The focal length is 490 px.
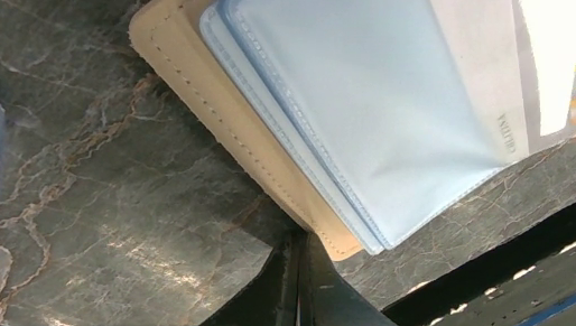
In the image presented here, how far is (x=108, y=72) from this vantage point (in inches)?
3.82

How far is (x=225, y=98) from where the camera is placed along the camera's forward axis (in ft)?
0.333

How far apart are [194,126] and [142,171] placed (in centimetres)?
1.7

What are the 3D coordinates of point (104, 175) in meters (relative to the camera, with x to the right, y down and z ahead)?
(-0.042, 0.003, 0.113)

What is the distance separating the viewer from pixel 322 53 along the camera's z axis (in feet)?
0.321

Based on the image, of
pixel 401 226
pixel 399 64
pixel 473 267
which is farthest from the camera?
pixel 473 267

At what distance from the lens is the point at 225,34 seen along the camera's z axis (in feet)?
0.294

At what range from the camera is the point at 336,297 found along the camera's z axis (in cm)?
9.1

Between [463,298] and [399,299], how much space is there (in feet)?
0.134

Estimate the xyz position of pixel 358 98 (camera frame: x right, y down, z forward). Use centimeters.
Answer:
(1.5, -1.4, 10.7)

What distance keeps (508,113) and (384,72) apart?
0.042m

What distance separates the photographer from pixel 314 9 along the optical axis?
9.2cm

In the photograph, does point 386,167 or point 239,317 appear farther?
point 386,167

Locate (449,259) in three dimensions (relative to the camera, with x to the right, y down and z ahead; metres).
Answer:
(0.064, 0.038, 0.187)

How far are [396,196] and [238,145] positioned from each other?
47 millimetres

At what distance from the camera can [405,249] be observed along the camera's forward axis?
0.564 feet

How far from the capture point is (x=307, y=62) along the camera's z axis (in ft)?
0.321

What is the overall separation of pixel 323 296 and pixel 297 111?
3.8 centimetres

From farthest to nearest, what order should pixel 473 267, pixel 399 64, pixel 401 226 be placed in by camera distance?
1. pixel 473 267
2. pixel 401 226
3. pixel 399 64

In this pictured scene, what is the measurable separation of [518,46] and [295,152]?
57 mm

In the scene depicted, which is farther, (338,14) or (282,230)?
(282,230)

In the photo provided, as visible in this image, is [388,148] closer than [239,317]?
No

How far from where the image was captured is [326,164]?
0.115m
